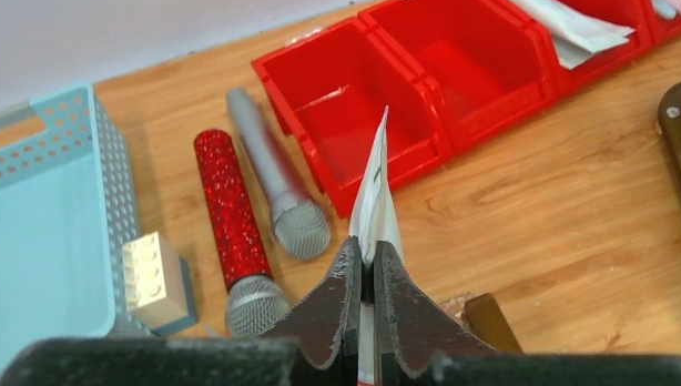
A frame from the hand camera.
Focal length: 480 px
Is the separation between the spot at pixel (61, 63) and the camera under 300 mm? no
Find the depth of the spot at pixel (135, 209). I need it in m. It's about 0.492 m away.
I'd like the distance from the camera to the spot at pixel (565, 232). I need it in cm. It's about 39.8 cm away.
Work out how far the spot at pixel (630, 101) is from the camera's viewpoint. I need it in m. The spot at pixel (630, 101) sits about 0.464 m away.
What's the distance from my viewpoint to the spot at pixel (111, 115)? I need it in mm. 598 mm or so.
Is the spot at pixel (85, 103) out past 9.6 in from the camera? yes
